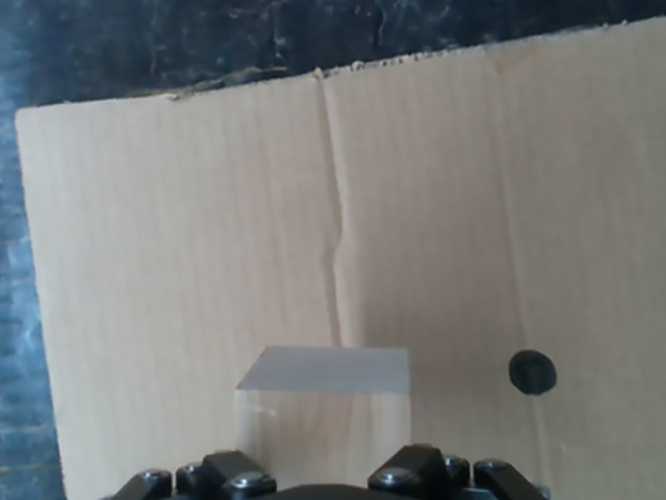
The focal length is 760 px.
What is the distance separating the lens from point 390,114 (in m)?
0.360

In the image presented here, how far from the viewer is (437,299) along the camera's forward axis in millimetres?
360

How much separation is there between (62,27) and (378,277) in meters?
0.194

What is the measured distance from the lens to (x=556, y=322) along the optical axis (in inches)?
14.12

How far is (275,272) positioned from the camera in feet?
1.187

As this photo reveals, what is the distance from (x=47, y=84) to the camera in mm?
369

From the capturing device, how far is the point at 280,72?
0.366 metres

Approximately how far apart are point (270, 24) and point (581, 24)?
14.8cm

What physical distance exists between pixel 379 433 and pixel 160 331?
0.672 feet

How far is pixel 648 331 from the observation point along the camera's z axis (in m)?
0.357

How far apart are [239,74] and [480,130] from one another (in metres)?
0.119

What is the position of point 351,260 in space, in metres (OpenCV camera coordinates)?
(0.009, 0.005, 0.361)

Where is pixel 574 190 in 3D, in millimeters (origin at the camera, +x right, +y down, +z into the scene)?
(114, -28, 357)

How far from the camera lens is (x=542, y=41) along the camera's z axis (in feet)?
1.175

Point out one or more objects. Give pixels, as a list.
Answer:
- block (322,393)
